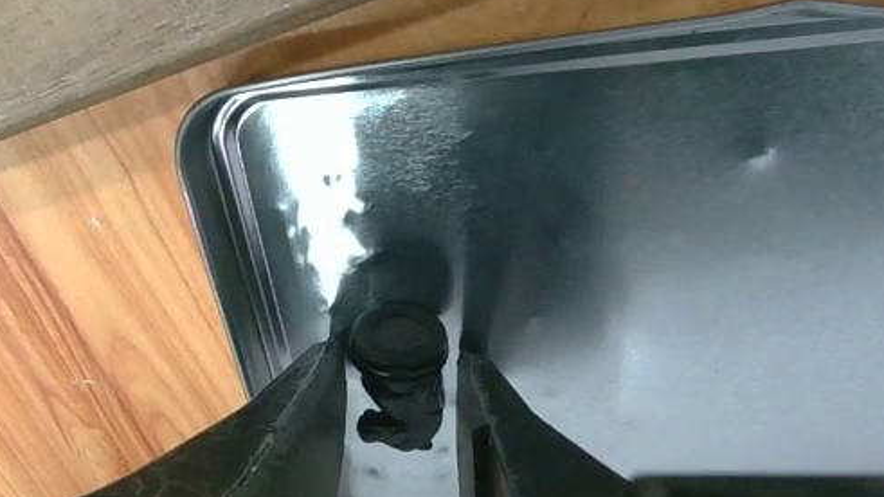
Compute the distance from the fingertips to the metal tin at [798, 229].

75 millimetres

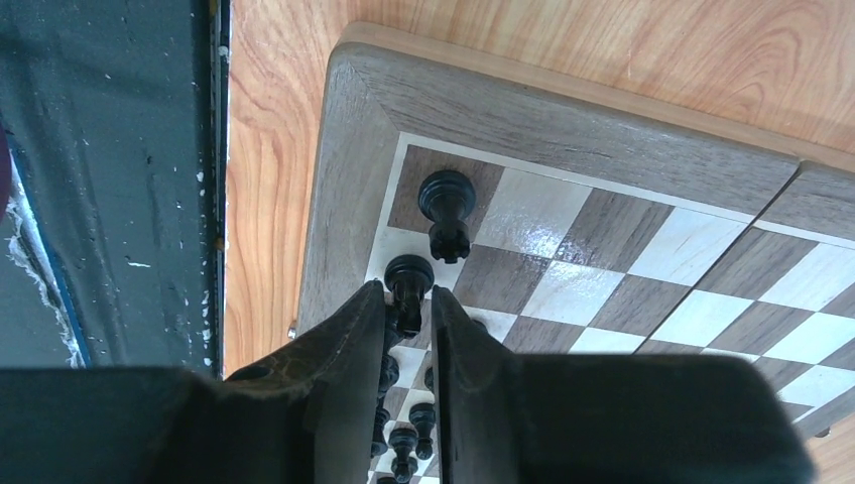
Compute the distance from the fingertips to the black pawn at [422, 413].

90 millimetres

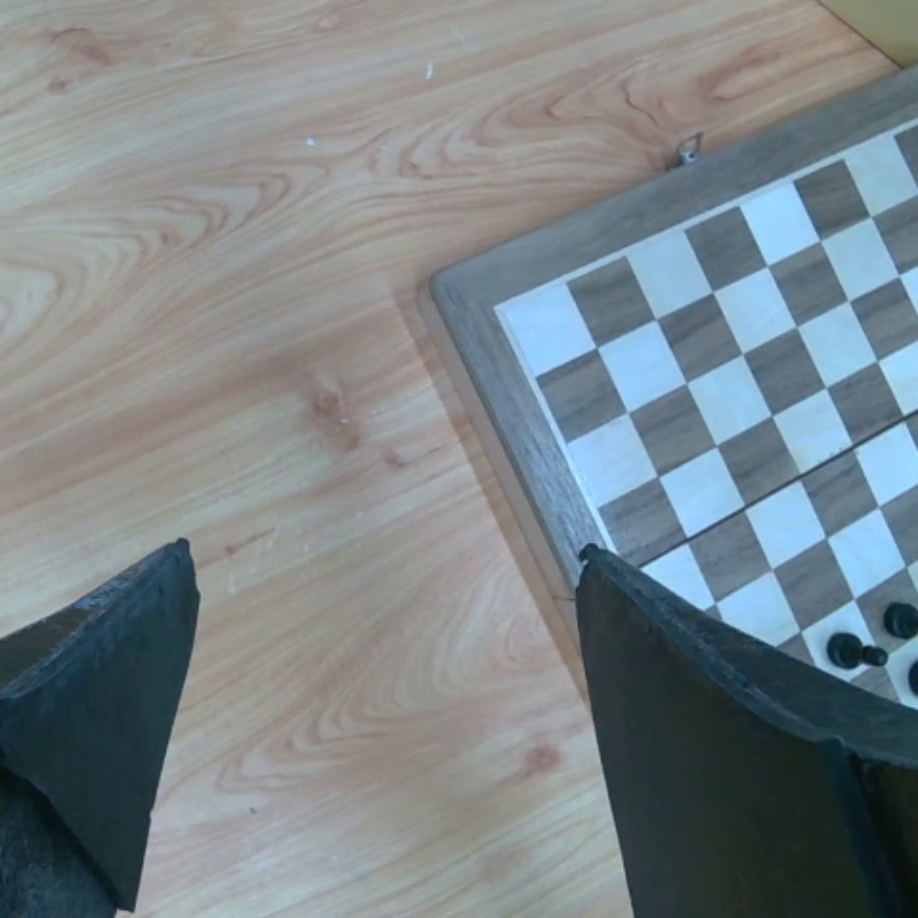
Compute the distance from the fingertips to the black pawn at [905, 622].

313 millimetres

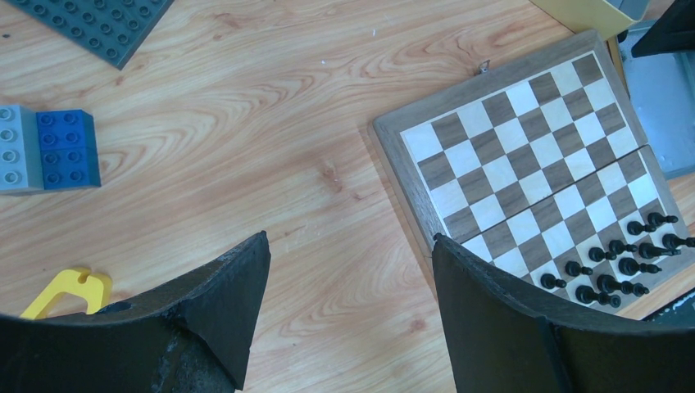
Compute the distance from the fingertips to the grey-blue block at [20, 155].

278 millimetres

